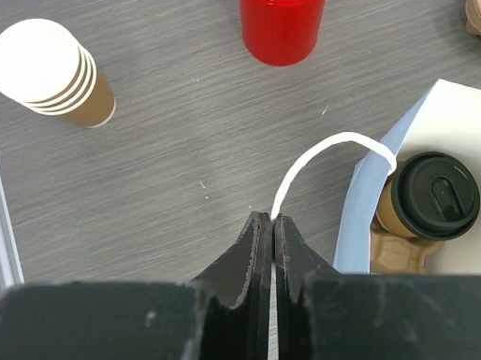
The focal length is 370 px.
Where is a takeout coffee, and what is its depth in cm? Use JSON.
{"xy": [429, 199], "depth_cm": 34.5}
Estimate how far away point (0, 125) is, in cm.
48.2
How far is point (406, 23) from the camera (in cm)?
52.4
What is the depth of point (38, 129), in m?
0.483
